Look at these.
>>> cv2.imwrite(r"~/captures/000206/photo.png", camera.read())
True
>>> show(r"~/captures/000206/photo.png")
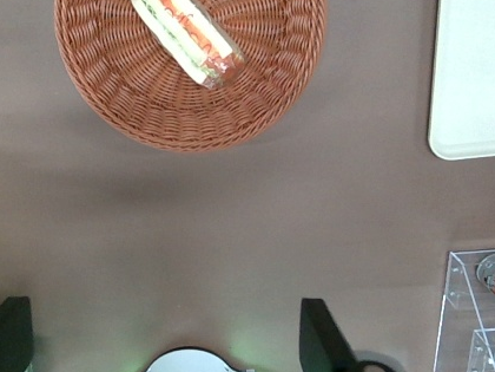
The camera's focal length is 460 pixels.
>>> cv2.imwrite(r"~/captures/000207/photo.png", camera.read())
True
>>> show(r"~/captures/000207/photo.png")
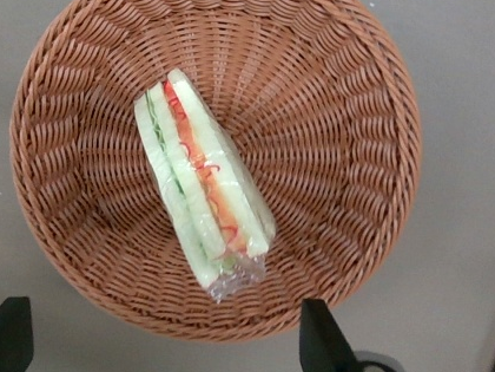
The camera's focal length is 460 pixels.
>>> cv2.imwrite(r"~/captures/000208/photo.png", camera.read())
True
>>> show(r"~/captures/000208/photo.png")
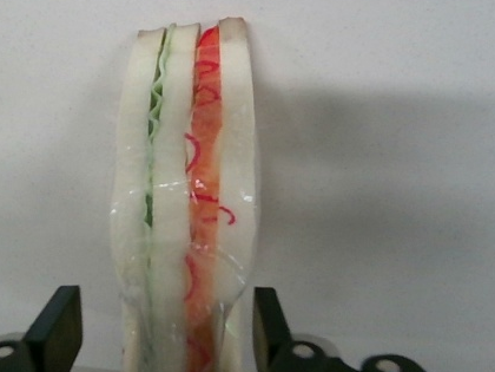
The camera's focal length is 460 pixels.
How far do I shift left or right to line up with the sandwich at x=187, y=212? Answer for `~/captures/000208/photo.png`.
right by 0.3 inches
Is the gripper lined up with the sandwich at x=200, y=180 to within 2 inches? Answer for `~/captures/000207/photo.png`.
yes
